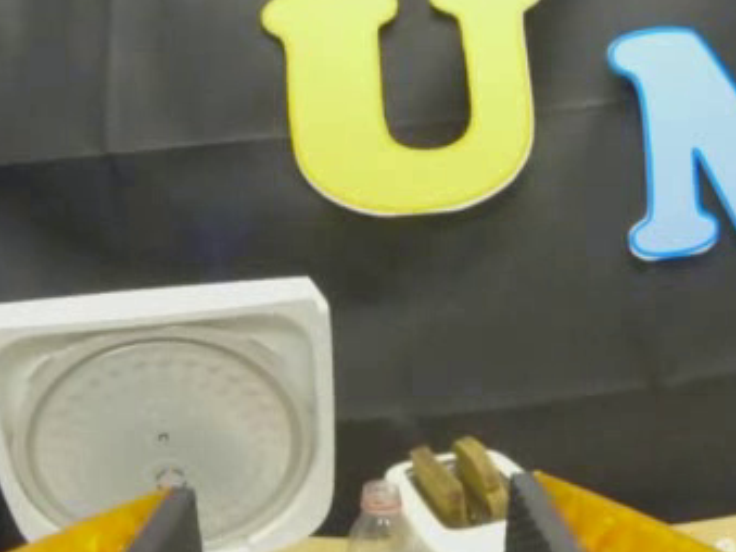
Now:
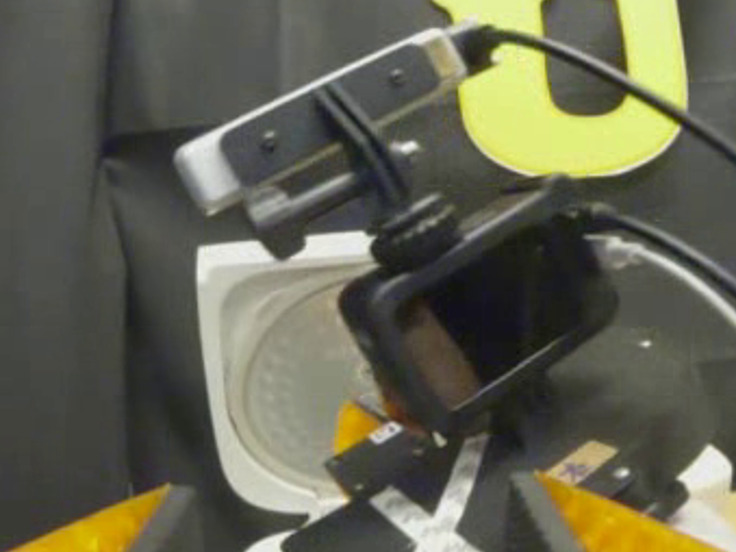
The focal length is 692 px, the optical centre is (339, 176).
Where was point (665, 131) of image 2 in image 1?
[510, 163]
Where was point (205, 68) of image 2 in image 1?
[32, 102]
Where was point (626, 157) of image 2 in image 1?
[467, 191]
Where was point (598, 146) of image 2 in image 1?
[437, 180]
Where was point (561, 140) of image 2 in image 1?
[398, 174]
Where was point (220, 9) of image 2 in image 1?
[50, 38]
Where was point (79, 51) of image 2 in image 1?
out of view
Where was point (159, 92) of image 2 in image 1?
out of view
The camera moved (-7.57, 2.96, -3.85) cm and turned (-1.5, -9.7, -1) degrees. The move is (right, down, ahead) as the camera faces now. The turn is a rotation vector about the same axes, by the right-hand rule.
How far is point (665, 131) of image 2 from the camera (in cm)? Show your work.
In image 1: (510, 163)
Lens distortion: too large to triangulate
Estimated depth ~ 84.7 cm
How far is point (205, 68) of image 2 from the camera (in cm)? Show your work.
In image 1: (32, 102)
Lens distortion: too large to triangulate
Estimated depth ~ 103.8 cm
